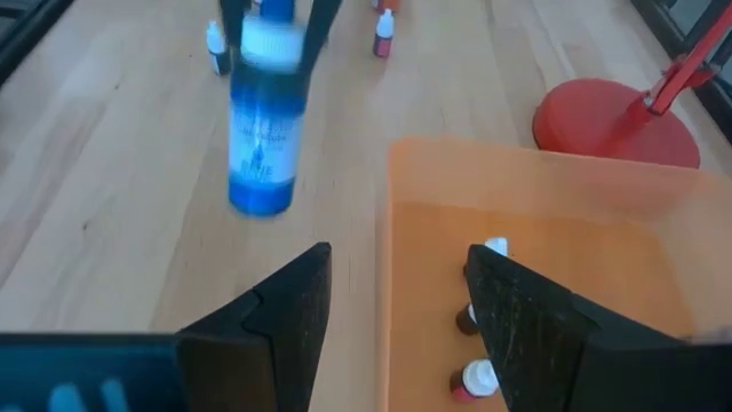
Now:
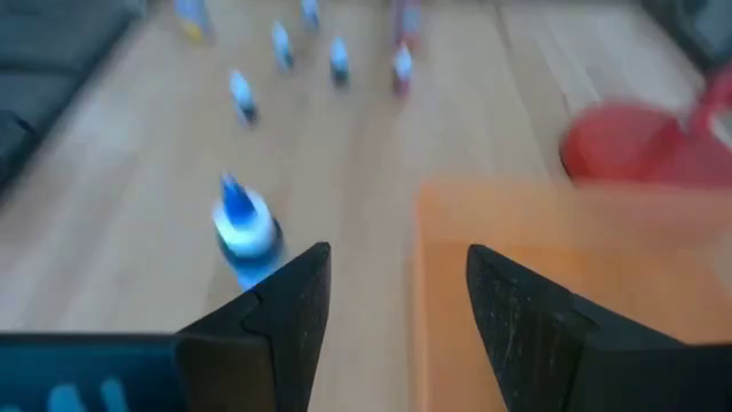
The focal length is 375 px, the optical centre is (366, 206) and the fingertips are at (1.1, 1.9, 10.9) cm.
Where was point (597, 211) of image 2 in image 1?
[562, 178]
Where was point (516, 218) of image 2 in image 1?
[485, 182]
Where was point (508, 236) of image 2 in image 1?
[477, 200]
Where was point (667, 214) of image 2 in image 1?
[627, 185]
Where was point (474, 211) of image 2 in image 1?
[445, 173]
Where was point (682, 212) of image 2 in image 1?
[640, 184]
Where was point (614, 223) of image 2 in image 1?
[578, 192]
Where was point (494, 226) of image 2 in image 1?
[464, 190]
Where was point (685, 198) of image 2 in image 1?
[644, 170]
